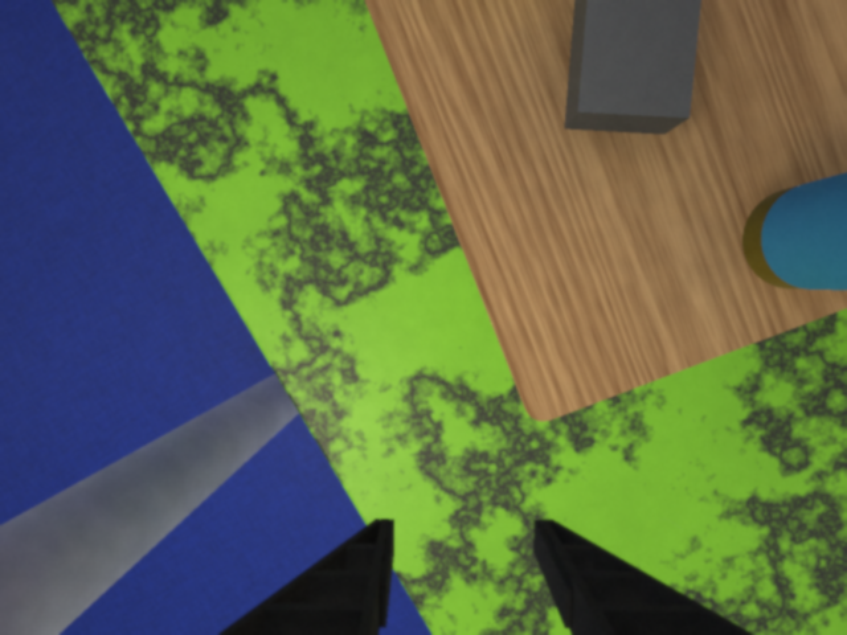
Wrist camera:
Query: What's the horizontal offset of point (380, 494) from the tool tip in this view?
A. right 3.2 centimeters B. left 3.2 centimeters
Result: B. left 3.2 centimeters
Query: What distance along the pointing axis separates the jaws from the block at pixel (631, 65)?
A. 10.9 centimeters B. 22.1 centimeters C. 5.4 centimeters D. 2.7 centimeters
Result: A. 10.9 centimeters
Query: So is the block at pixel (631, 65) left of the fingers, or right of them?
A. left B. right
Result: B. right
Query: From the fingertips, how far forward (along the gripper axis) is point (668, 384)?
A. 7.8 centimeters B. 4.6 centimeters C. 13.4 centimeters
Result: C. 13.4 centimeters
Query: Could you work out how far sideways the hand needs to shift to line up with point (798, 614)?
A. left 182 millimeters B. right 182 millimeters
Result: B. right 182 millimeters
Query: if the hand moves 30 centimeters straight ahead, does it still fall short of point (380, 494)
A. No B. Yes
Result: A. No
